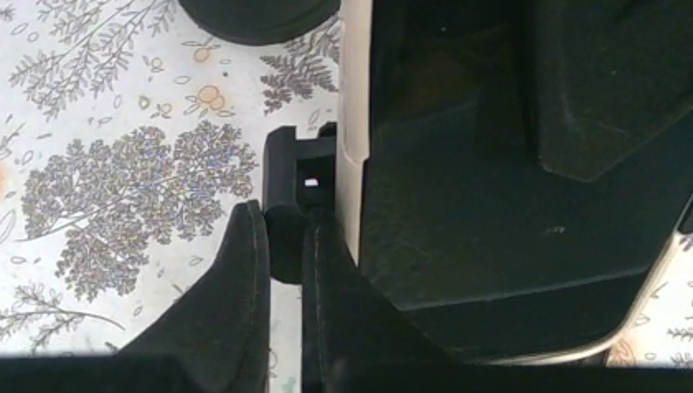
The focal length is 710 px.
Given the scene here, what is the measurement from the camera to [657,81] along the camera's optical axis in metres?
0.11

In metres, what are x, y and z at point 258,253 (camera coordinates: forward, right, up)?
(0.117, -0.015, -0.009)

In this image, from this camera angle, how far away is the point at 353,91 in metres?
0.12

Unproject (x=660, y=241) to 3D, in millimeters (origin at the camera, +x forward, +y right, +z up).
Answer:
(161, 69, -10)

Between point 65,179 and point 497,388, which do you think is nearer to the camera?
point 497,388

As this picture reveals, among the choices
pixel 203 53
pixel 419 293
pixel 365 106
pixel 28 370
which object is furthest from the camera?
pixel 203 53

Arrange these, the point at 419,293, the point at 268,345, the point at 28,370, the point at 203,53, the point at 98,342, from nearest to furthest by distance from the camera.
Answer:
the point at 28,370
the point at 268,345
the point at 419,293
the point at 98,342
the point at 203,53

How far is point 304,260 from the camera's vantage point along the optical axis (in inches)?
4.47

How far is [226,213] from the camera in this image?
36.1cm

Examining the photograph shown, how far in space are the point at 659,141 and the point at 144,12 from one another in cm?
32.6

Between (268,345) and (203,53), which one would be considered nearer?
(268,345)

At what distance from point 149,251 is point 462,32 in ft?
0.93

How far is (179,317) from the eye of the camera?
90mm

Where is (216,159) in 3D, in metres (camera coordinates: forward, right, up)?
(0.369, -0.068, 0.020)

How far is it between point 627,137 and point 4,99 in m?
0.37

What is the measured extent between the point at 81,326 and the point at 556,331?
0.26 metres

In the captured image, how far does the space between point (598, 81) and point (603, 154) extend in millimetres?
20

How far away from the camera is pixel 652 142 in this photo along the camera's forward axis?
0.14 metres

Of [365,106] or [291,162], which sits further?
[291,162]

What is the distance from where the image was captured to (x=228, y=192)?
0.36 metres

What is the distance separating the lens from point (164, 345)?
0.08 m

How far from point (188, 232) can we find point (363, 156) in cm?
25.0

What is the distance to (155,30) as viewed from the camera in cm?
39.0
